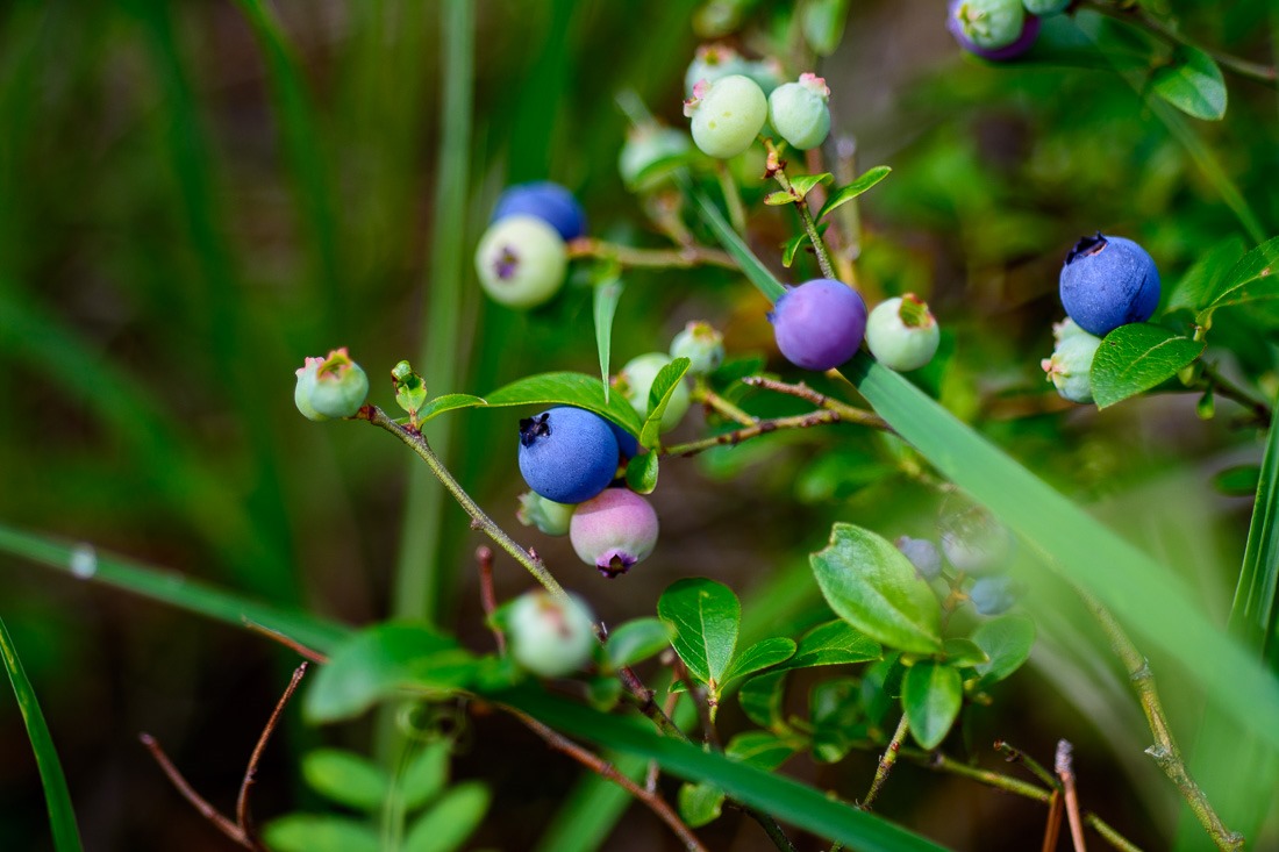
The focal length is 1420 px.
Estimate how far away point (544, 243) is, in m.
0.154
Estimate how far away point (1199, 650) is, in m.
0.099
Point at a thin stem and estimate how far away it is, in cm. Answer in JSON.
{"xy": [1162, 728], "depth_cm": 11.0}
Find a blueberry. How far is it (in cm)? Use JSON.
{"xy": [1109, 284], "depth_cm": 11.5}
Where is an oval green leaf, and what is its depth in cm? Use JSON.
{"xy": [878, 589], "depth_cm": 10.8}
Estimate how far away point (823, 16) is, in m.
0.162
